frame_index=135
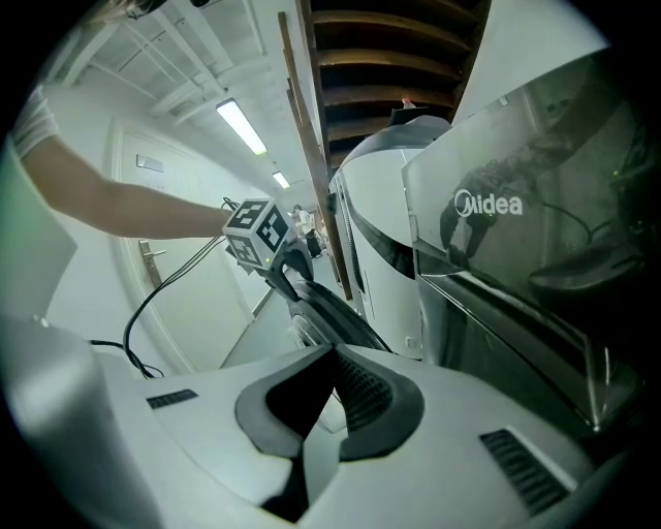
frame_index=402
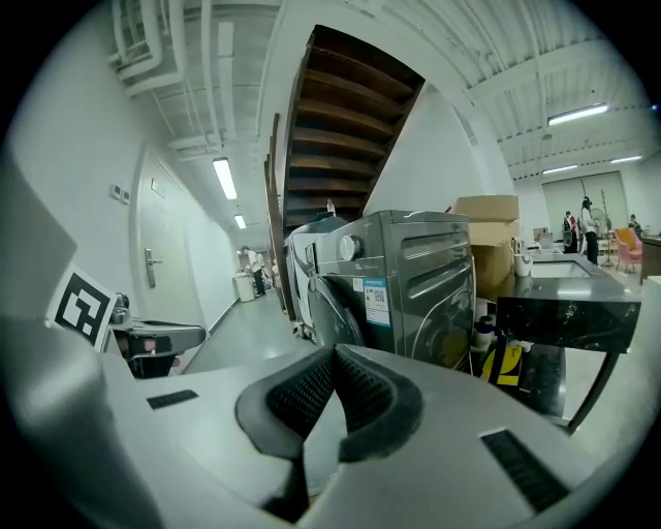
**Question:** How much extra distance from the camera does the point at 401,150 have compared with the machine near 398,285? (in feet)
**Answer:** 4.3

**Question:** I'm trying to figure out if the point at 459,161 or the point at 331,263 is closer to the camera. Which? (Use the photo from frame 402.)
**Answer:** point at 331,263

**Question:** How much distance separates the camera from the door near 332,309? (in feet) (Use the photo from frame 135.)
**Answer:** 0.8

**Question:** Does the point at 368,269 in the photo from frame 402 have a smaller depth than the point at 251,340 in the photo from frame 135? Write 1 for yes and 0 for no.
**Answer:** 1

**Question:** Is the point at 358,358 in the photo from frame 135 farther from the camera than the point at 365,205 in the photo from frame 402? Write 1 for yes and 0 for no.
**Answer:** 0

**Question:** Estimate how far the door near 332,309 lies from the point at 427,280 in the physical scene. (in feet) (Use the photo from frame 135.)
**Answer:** 0.5

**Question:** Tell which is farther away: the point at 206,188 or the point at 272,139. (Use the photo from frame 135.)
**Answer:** point at 272,139

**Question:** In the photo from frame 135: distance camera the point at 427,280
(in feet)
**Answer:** 0.5

